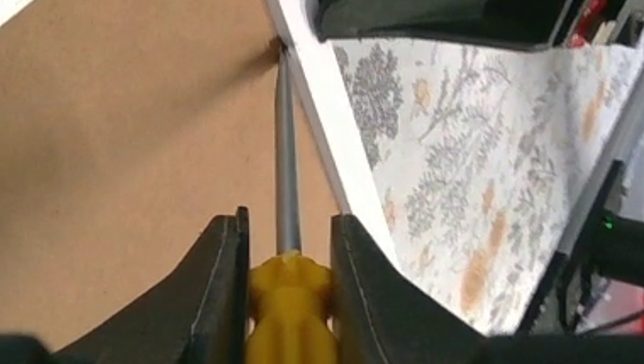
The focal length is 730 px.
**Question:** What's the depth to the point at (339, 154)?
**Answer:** 248 millimetres, roughly.

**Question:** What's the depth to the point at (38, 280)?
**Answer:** 159 millimetres, roughly.

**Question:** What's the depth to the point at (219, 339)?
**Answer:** 82 millimetres, roughly.

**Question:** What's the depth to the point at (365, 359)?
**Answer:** 75 millimetres, roughly.

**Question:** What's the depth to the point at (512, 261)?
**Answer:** 532 millimetres, roughly.

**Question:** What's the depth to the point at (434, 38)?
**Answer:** 233 millimetres, roughly.

